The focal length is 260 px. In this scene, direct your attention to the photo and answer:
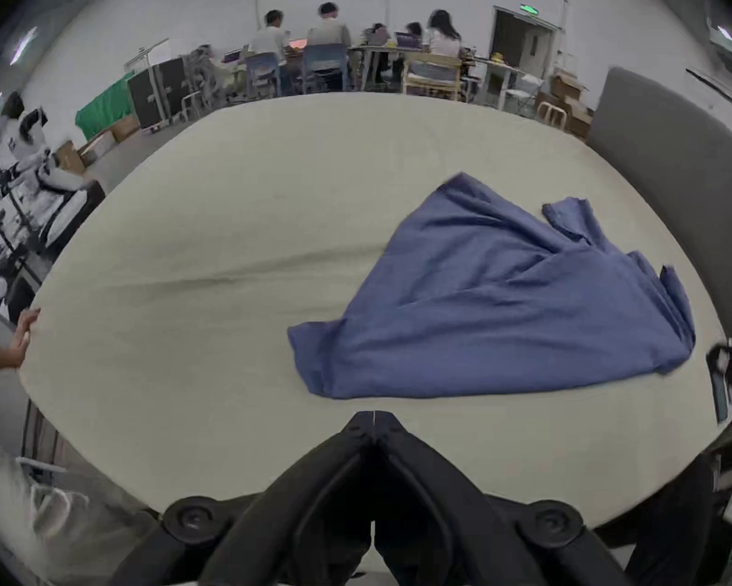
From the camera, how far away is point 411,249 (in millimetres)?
336

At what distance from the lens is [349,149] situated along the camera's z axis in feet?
1.779

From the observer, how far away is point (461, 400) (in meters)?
0.223

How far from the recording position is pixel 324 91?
277.9 centimetres

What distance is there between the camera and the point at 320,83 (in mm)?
2513

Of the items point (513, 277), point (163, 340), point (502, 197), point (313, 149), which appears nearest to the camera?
point (163, 340)

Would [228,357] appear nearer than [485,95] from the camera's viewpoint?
Yes

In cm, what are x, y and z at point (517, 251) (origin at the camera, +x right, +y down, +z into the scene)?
(22.6, -6.3, 34.3)

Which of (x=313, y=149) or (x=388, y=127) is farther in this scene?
(x=388, y=127)

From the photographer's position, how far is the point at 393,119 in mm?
701

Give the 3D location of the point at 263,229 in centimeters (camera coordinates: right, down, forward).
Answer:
(-15.7, -9.8, 37.1)

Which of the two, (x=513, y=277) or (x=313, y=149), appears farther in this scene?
(x=313, y=149)

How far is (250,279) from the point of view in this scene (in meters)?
0.312

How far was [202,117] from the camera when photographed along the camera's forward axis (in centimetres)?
315.1

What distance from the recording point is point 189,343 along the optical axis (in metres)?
0.256

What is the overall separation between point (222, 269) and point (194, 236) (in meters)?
0.120

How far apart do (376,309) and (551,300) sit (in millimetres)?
235

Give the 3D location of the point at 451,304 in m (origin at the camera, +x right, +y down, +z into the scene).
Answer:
(0.095, 0.012, 0.279)

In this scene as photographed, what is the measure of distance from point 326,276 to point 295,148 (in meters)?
0.434

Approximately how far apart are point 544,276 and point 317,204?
1.200 feet

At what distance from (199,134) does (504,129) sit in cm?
115.9

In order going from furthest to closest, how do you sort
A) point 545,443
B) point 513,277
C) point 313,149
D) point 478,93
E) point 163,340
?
point 478,93, point 313,149, point 513,277, point 163,340, point 545,443

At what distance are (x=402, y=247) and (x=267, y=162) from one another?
0.401m
